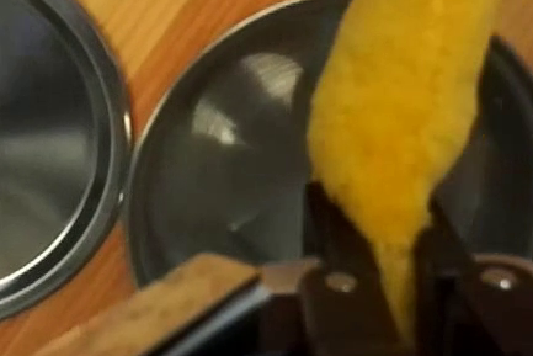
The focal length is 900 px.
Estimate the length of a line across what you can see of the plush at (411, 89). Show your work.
True size ≈ 2.9 cm
Opposite edges: (325, 64), (479, 109)
Size in the image = √((479 - 325)² + (109 - 64)²) = 160 px
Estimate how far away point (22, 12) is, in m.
0.207
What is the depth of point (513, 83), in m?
0.204
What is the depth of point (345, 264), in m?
0.133
